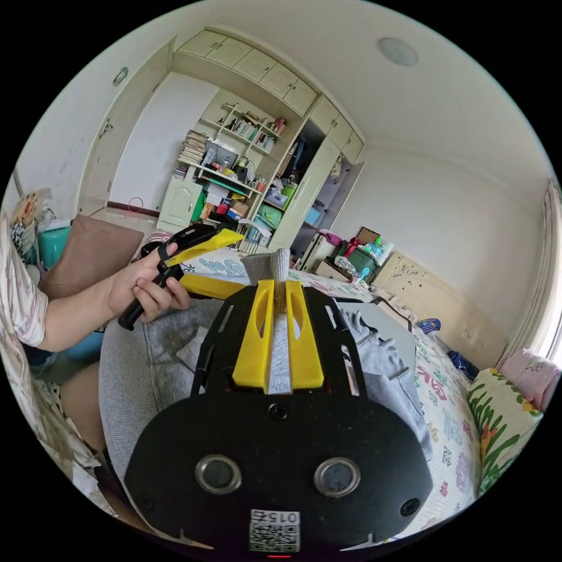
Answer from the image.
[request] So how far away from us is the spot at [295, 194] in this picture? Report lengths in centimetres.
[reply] Close to 335.8 cm.
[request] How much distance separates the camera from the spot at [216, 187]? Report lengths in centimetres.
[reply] Looks like 290.5 cm.
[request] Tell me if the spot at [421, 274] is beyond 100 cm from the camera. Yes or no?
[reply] yes
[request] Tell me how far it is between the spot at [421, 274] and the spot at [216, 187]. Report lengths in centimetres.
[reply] ~429.2 cm
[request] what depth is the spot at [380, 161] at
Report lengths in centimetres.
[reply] Its depth is about 293.7 cm.
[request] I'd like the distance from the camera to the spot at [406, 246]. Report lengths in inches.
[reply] 103.3 in.
